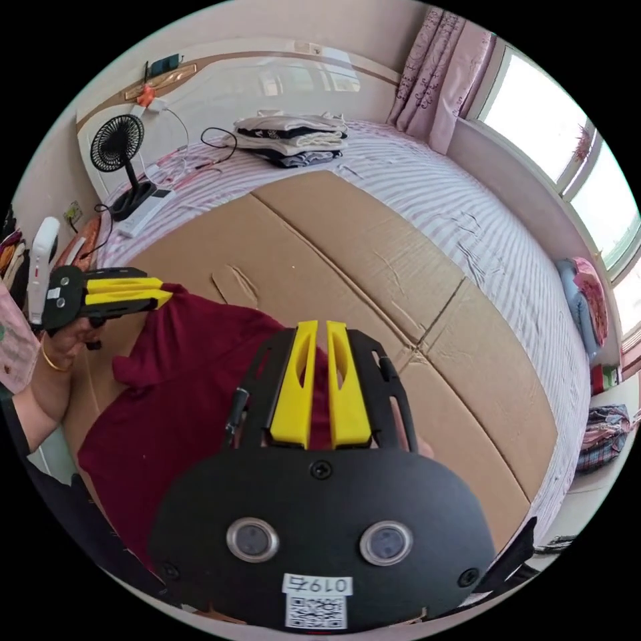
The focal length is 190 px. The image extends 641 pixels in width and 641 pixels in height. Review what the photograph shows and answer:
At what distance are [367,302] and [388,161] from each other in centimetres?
84.3

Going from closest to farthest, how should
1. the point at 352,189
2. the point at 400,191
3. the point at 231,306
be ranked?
1. the point at 231,306
2. the point at 352,189
3. the point at 400,191

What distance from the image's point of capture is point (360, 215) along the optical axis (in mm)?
415

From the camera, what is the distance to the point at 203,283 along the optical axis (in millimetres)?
297

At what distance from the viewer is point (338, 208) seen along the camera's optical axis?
1.366 feet

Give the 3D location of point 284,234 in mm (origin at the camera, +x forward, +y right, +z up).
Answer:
(361, -71, 185)

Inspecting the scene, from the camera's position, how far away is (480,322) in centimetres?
33.7

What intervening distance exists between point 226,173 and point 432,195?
2.569 ft

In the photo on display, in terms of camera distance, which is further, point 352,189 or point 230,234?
point 352,189

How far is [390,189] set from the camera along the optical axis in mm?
538

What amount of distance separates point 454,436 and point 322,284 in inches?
13.95

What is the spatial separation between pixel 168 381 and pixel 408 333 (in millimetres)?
390

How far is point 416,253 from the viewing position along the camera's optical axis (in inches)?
15.19

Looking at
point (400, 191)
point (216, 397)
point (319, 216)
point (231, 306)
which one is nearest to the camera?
point (216, 397)

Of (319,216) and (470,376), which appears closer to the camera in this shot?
(470,376)

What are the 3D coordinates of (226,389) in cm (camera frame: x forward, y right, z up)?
(22.8, -12.6, -8.8)

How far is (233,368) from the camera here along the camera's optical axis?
0.241 m

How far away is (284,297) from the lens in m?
0.304

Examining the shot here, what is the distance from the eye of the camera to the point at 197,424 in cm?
20.2

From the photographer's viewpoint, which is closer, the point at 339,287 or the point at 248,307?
the point at 248,307

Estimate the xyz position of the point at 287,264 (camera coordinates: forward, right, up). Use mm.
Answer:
(331, -58, 108)

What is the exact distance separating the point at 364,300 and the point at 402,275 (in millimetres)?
113

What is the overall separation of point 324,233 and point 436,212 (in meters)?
0.487
